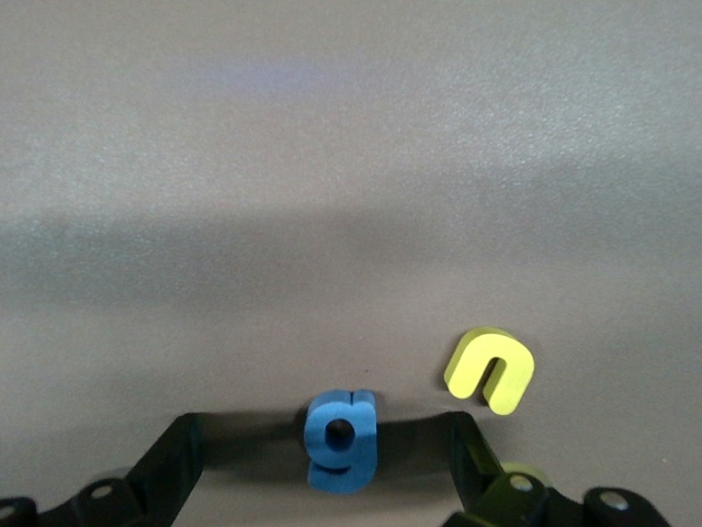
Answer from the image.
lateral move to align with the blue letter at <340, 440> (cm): right 0.6
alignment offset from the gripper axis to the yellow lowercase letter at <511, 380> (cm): right 6.0, then up 2.7
